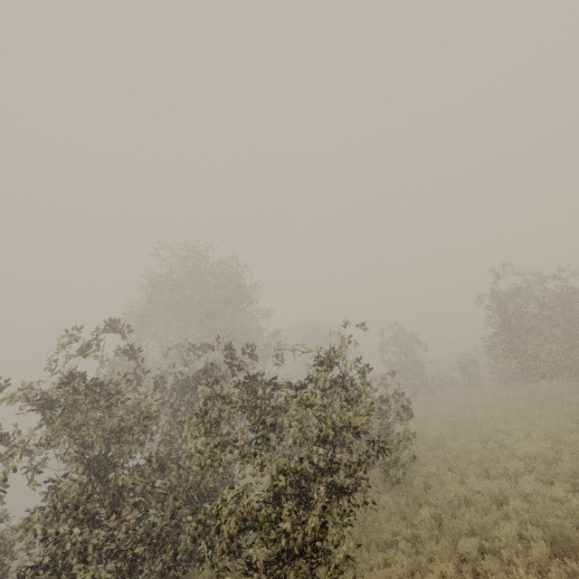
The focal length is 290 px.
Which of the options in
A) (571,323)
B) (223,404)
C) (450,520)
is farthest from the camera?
(571,323)

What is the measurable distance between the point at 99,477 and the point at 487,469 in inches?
465

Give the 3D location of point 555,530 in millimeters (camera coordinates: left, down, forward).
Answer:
(-5127, 4655, 5590)

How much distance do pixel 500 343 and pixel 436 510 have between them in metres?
11.6

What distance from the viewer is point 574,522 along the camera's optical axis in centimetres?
596

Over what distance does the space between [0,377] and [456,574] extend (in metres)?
10.9

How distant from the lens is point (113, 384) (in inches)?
300

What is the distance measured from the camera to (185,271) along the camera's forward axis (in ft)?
68.2

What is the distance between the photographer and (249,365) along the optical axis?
8.70 meters

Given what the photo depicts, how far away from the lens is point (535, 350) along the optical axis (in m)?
15.4

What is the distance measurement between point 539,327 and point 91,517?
2018cm

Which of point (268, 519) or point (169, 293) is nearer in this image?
point (268, 519)

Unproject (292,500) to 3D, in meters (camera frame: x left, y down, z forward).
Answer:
(-0.06, 4.20, 5.76)

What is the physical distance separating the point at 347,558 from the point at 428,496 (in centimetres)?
601

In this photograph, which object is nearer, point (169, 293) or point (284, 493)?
point (284, 493)

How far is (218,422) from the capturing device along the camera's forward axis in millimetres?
6895

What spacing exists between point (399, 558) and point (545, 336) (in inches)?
589

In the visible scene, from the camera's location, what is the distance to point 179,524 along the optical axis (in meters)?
7.91

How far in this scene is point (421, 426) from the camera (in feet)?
55.6

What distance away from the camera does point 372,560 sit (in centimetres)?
730

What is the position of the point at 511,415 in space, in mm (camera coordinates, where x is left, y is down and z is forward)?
(-10807, 6141, 14086)

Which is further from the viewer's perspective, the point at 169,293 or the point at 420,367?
the point at 420,367

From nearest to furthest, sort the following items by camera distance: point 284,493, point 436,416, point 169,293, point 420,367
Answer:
point 284,493
point 436,416
point 169,293
point 420,367
